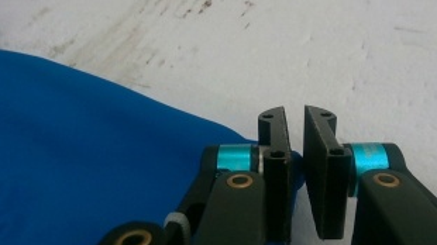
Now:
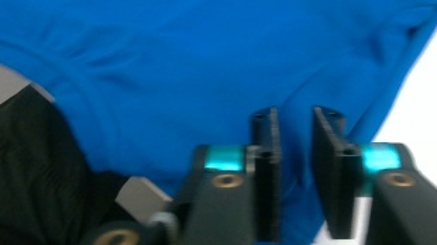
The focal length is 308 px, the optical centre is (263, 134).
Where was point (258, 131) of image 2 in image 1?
on the gripper
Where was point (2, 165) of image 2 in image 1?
out of view
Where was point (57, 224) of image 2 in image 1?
out of view
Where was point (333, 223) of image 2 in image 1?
on the gripper
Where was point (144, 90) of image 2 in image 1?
out of view
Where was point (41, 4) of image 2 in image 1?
out of view
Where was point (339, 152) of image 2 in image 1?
on the gripper
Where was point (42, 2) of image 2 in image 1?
out of view
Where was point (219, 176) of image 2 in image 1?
on the gripper
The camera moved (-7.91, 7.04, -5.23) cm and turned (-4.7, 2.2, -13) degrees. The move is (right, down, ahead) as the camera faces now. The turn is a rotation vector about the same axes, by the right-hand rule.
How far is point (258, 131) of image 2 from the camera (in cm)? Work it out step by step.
In image 1: it moves with the camera, so can't triangulate
Depth by eye ≈ 10.0 cm
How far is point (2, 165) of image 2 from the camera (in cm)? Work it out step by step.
In image 1: out of view, so can't triangulate
Depth by eye ≈ 34.4 cm
